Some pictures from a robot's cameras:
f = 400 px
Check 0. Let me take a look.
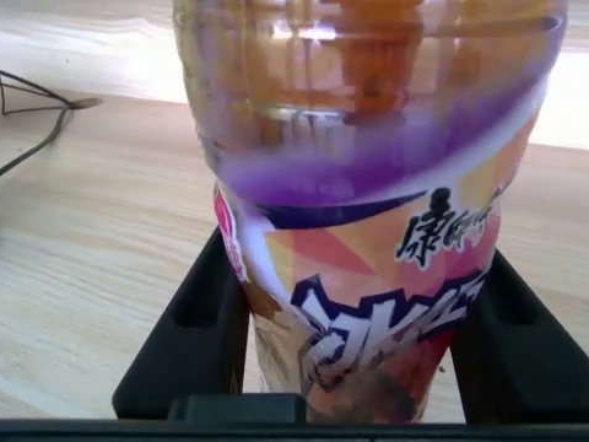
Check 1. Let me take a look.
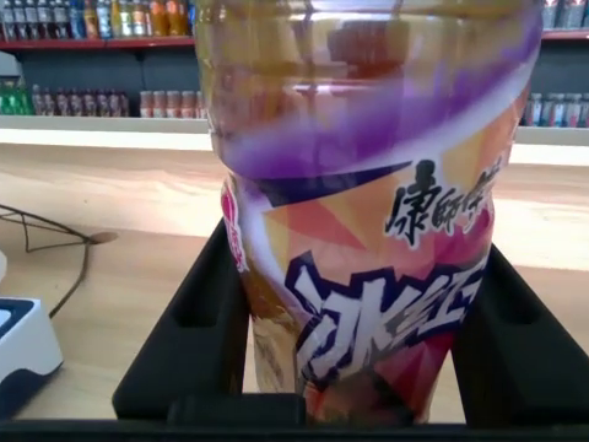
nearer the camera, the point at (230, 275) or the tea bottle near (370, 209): the tea bottle near (370, 209)
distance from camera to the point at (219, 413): 6.1 cm
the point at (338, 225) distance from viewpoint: 6.7 cm
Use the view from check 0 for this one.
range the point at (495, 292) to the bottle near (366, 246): 4.1 cm
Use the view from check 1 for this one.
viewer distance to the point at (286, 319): 8.2 cm
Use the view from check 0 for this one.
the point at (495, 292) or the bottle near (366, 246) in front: the bottle near (366, 246)
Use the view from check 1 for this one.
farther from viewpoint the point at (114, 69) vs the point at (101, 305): the point at (114, 69)
